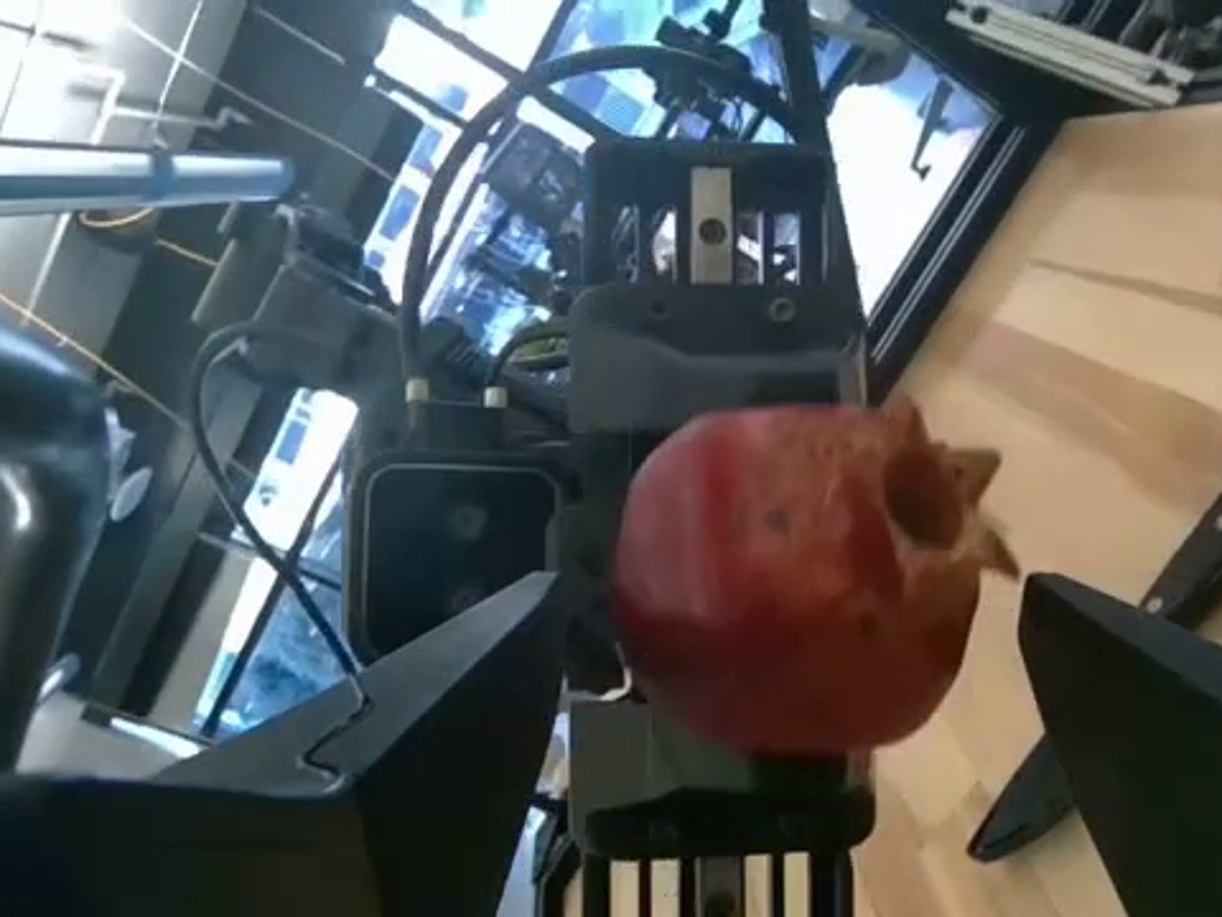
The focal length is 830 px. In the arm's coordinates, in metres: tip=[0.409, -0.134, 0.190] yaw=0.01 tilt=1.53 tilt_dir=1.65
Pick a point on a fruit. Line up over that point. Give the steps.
Fruit: at (795, 574)
Spot straight below the gripper: right of the image
Error right in the image ≈ 0.008 m (as if seen from straight overhead; perspective puts the point's pixel left of the landing spot)
Error up in the image ≈ -0.008 m
Image right, in the arm's axes = (cos(yaw), sin(yaw)) = (cos(0.01), sin(0.01)) = (1.000, 0.010)
Image up, in the arm's axes = (-sin(yaw), cos(yaw)) = (-0.010, 1.000)
Move = error right × image right + error up × image up = 0.008 × (1.000, 0.010) + (-0.008) × (-0.010, 1.000) = (0.008, -0.008) m
New position = tip + move = (0.409, -0.134) + (0.008, -0.008) = (0.417, -0.142) m
Distance to move = √(0.008² + (-0.008)²) = 0.011 m
Lined up before the move (within 0.02 m)? 0.011 < 0.02, so yes
